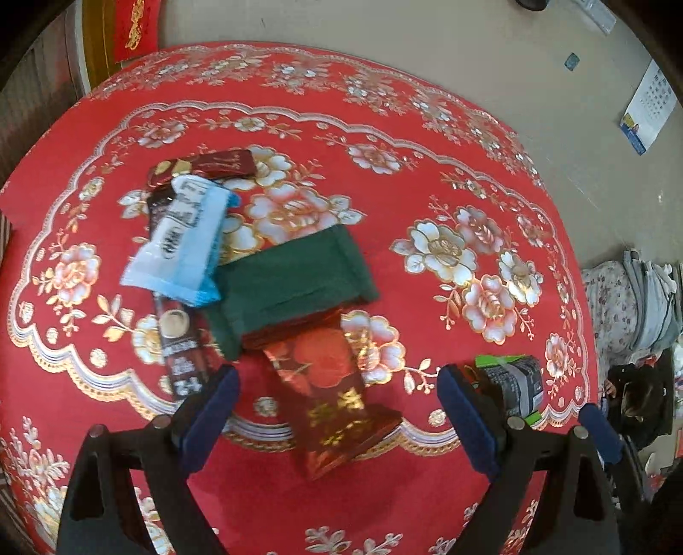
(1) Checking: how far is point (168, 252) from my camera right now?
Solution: around 10.0 cm
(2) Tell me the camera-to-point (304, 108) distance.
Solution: around 22.3 cm
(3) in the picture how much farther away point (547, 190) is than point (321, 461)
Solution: around 22.4 cm
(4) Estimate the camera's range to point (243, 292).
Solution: around 12.6 cm
